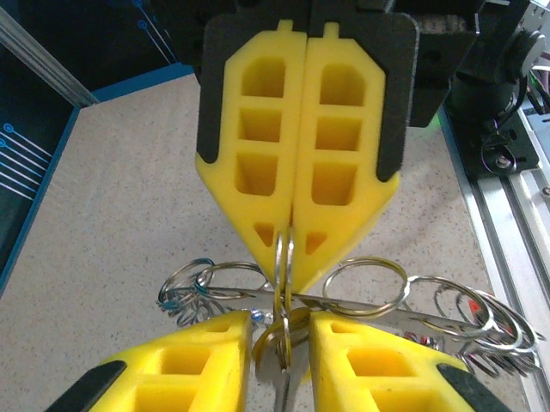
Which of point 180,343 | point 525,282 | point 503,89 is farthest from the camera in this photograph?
point 503,89

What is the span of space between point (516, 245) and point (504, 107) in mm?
157

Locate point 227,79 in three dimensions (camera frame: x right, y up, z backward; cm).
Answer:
(-1.2, 3.1, -8.2)

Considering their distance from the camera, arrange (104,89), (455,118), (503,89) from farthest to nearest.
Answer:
(104,89), (455,118), (503,89)

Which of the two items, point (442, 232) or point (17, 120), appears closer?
point (442, 232)

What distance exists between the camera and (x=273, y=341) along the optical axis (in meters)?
0.093

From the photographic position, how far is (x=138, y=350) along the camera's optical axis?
69 millimetres

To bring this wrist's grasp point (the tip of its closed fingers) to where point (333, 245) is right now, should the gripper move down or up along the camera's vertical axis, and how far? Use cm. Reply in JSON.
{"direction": "up", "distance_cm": 2.5}

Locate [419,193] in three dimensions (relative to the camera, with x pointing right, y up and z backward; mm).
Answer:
(168, 14, -387)

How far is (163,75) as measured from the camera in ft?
2.330

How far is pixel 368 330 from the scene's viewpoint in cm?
7.6

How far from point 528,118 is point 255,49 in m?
0.432

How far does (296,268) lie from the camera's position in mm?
81

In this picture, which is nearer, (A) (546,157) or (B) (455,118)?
(A) (546,157)

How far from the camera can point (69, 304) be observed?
0.489 metres

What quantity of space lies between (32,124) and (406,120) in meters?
0.830

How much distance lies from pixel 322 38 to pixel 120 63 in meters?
0.792

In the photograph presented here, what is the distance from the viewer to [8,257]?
0.605m

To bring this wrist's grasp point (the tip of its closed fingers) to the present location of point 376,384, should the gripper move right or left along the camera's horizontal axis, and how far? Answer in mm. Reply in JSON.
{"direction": "right", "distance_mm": 17}

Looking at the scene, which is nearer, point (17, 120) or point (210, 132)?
point (210, 132)

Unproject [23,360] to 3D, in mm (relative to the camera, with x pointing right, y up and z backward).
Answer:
(-354, -219, -467)

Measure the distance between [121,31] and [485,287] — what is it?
0.755m

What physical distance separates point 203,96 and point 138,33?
718 mm

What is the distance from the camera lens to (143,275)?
467mm

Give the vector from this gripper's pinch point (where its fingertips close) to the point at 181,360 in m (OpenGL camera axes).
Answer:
(-0.022, 0.001, 0.021)

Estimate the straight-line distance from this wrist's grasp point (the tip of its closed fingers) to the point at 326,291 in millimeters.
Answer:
274

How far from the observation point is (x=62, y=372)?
436 mm
